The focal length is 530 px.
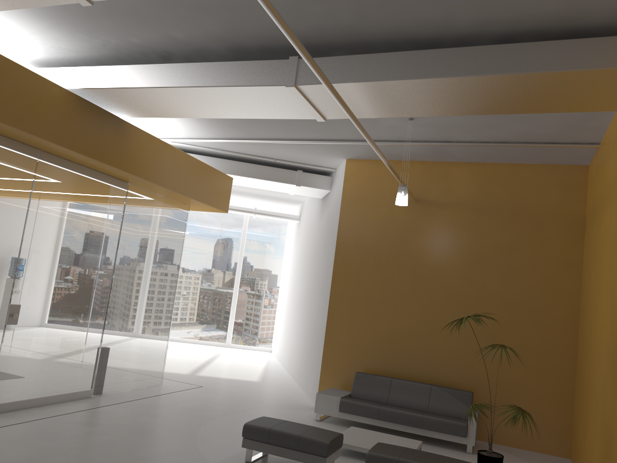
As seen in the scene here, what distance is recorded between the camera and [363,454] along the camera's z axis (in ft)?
22.2

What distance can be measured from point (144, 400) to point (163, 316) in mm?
1647

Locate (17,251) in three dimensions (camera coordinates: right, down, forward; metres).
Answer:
(-3.60, 0.25, 6.60)

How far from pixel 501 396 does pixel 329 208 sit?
4706mm

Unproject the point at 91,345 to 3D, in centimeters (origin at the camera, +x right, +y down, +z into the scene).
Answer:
(-320, 168, 790)

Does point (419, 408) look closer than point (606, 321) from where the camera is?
No

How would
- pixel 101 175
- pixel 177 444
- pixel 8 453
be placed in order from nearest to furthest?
pixel 8 453 < pixel 177 444 < pixel 101 175

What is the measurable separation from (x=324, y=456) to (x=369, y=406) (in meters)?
2.60

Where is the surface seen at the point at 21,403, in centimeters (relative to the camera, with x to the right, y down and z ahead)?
(-365, 219, 682)

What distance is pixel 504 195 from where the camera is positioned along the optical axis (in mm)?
8857

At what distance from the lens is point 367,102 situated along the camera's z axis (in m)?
5.79

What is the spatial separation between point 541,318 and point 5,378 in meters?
7.61

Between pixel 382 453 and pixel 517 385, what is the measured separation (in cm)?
387

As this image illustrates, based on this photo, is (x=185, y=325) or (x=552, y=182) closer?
(x=552, y=182)

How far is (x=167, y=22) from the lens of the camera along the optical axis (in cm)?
558

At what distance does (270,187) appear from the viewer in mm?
11462

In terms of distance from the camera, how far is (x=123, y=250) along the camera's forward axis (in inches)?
330

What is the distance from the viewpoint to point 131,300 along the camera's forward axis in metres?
8.64

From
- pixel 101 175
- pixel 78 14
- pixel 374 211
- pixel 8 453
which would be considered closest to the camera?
pixel 8 453

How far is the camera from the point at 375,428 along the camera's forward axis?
832 cm

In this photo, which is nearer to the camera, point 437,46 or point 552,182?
point 437,46

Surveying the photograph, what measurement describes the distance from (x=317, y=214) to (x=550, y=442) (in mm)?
6526

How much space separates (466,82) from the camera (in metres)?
5.07
